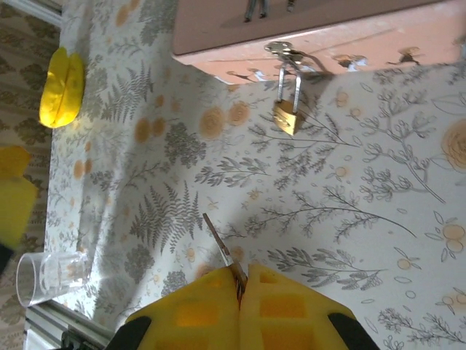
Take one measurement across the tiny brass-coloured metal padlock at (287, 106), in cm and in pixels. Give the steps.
True size ≈ 7.4 cm
Edge pixels: (285, 57), (289, 133)
Apparent size = √((289 - 285)² + (133 - 57)²) = 76 px
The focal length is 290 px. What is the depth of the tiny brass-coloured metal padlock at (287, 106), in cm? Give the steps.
Depth = focal length · true size / apparent size = 290 · 7.4 / 76 = 28.2 cm
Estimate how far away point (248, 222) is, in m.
0.315
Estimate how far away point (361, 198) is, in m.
0.246
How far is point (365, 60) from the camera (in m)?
0.228
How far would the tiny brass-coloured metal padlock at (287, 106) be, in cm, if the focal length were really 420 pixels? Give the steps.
Depth = focal length · true size / apparent size = 420 · 7.4 / 76 = 40.9 cm
